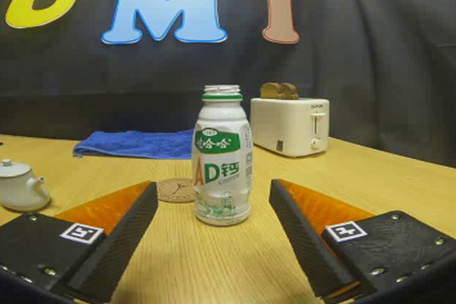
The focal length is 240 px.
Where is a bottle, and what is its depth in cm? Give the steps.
Position in the image: (222, 144)
Edge pixels: (192, 155), (251, 155)
Apparent span = 251 - 192 = 59 px
Physical span: about 5.9 cm
Distance = focal length * physical span / apparent span = 240 * 5.9 / 59 = 24.0 cm
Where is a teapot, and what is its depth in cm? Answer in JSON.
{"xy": [22, 195], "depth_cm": 20.8}
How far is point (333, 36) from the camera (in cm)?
72.0
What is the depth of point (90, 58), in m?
0.62
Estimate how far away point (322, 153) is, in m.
0.50
